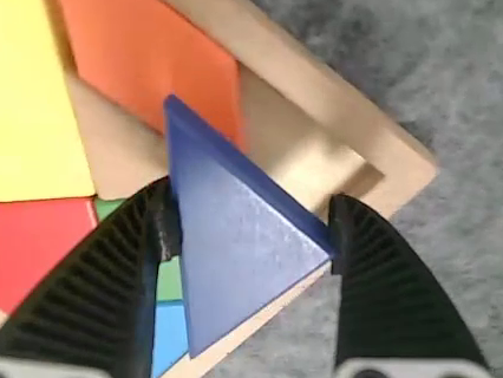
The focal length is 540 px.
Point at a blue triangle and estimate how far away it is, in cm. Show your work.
Position in the image: (252, 241)
Endpoints: (182, 226), (308, 212)
Apparent span = √((308 − 182)² + (226 − 212)²) = 127 px
True span ≈ 2.9 cm
Distance = focal length × true span / apparent span = 540 × 2.9 / 127 = 12.3 cm
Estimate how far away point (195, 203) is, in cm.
12.1
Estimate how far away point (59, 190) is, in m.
0.15
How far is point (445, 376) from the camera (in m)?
0.08
